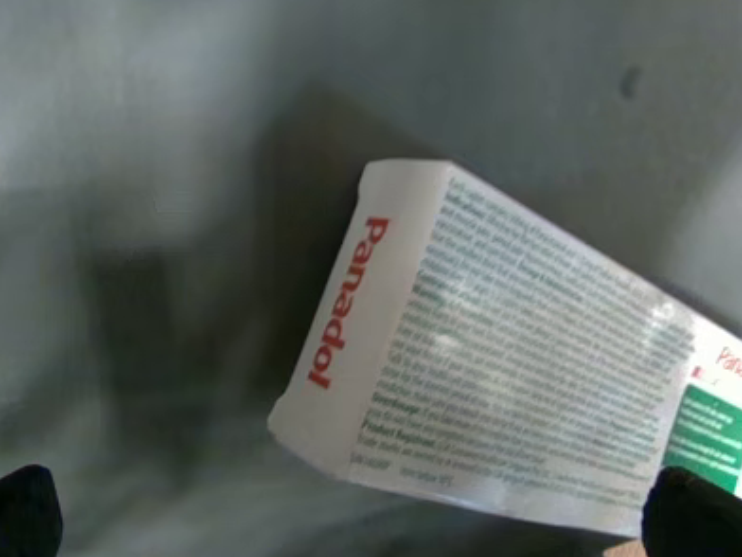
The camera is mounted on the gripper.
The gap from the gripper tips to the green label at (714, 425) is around 9.7 cm.
